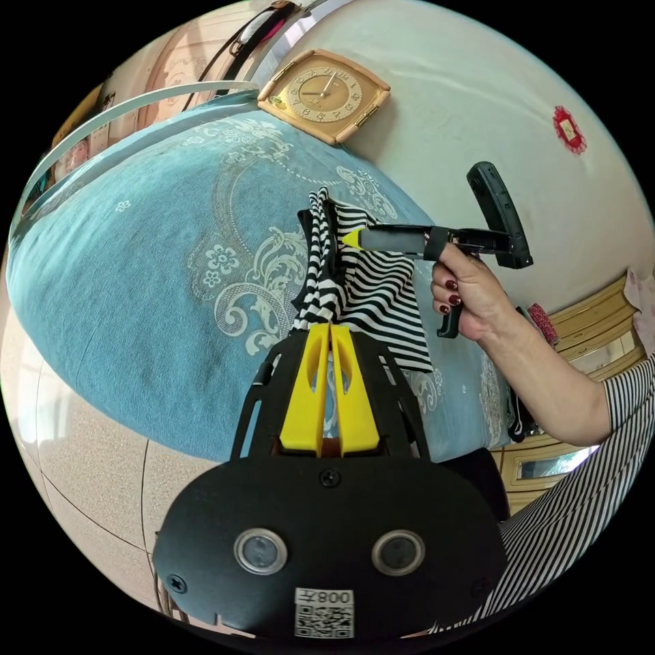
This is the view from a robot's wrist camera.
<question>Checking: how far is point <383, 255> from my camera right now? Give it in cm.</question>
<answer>47.9 cm.</answer>
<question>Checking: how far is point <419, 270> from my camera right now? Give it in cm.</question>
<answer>61.9 cm.</answer>
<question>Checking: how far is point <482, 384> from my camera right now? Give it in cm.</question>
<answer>71.8 cm.</answer>
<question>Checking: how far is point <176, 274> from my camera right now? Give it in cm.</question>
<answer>19.9 cm.</answer>
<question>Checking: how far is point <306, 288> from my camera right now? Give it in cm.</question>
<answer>28.9 cm.</answer>
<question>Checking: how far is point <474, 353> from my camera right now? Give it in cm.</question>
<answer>73.2 cm.</answer>
